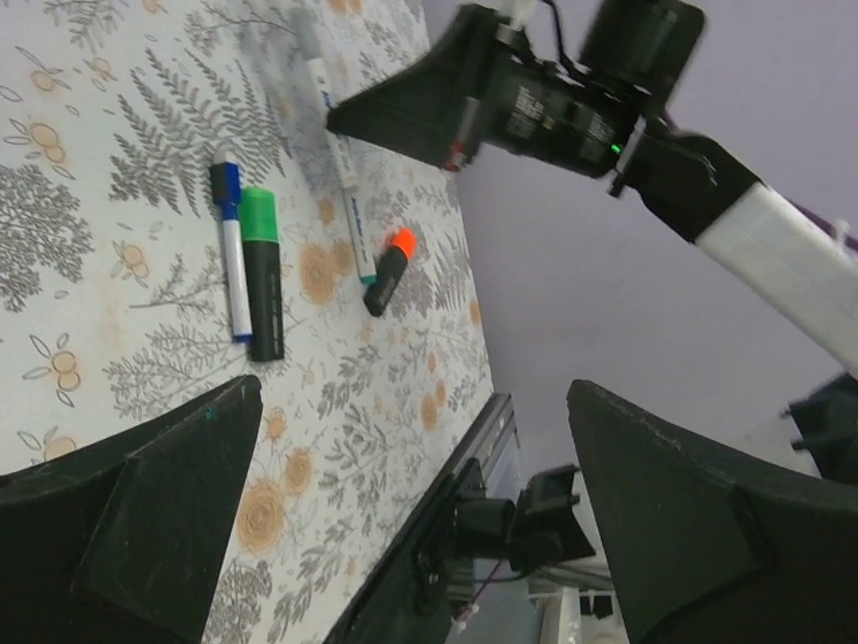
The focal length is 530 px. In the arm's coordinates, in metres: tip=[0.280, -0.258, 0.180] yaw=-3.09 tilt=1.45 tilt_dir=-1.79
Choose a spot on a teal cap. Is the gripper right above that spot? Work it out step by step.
Teal cap: pixel (258, 208)
Going straight down, the gripper lands at: (53, 431)
Error right in the picture ≈ 0.070 m
Error up in the picture ≈ 0.146 m
Picture right, in the arm's axes = (cos(yaw), sin(yaw)) = (cos(-3.09), sin(-3.09)) = (-0.999, -0.052)
Picture up, in the arm's axes = (-sin(yaw), cos(yaw)) = (0.052, -0.999)
Move = error right × picture right + error up × picture up = 0.070 × (-0.999, -0.052) + 0.146 × (0.052, -0.999) = (-0.062, -0.149) m
Goal = tip + move = (0.280, -0.258) + (-0.062, -0.149) = (0.218, -0.407) m
Distance to move = √((-0.062)² + (-0.149)²) = 0.161 m
Lined up (within 0.02 m)? 0.161 ≥ 0.02, so no
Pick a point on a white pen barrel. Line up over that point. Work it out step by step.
White pen barrel: pixel (236, 275)
Going straight down, the gripper lands at: (53, 431)
Error right in the picture ≈ 0.071 m
Error up in the picture ≈ 0.103 m
Picture right, in the arm's axes = (cos(yaw), sin(yaw)) = (cos(-3.09), sin(-3.09)) = (-0.999, -0.052)
Picture up, in the arm's axes = (-sin(yaw), cos(yaw)) = (0.052, -0.999)
Move = error right × picture right + error up × picture up = 0.071 × (-0.999, -0.052) + 0.103 × (0.052, -0.999) = (-0.066, -0.107) m
Goal = tip + move = (0.280, -0.258) + (-0.066, -0.107) = (0.214, -0.365) m
Distance to move = √((-0.066)² + (-0.107)²) = 0.126 m
Lined up before moving (within 0.02 m)? 0.126 ≥ 0.02, so no
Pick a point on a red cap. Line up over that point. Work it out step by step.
Red cap: pixel (406, 240)
Going straight down, the gripper lands at: (53, 431)
Error right in the picture ≈ 0.262 m
Error up in the picture ≈ 0.231 m
Picture right, in the arm's axes = (cos(yaw), sin(yaw)) = (cos(-3.09), sin(-3.09)) = (-0.999, -0.052)
Picture up, in the arm's axes = (-sin(yaw), cos(yaw)) = (0.052, -0.999)
Move = error right × picture right + error up × picture up = 0.262 × (-0.999, -0.052) + 0.231 × (0.052, -0.999) = (-0.250, -0.244) m
Goal = tip + move = (0.280, -0.258) + (-0.250, -0.244) = (0.030, -0.502) m
Distance to move = √((-0.250)² + (-0.244)²) = 0.349 m
Lined up before moving (within 0.02 m)? 0.349 ≥ 0.02, so no
